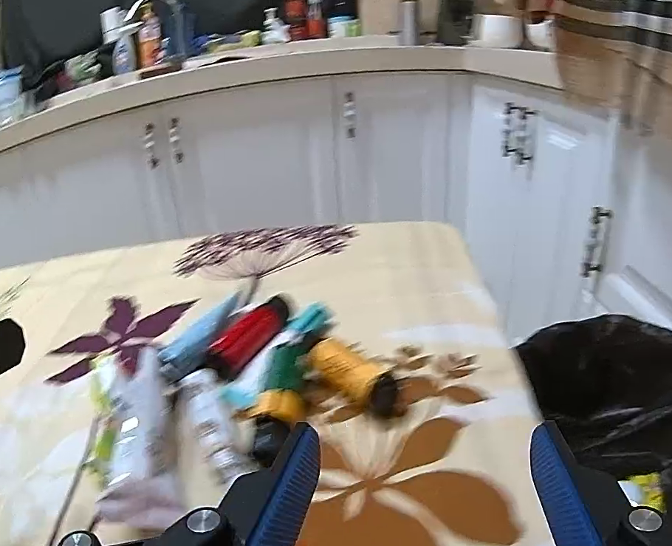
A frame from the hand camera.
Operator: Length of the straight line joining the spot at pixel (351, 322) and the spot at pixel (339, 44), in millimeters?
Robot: 1471 mm
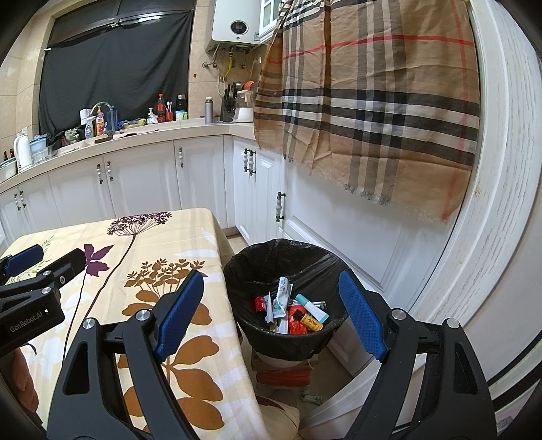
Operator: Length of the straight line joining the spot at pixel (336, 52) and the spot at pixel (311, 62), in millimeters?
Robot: 90 mm
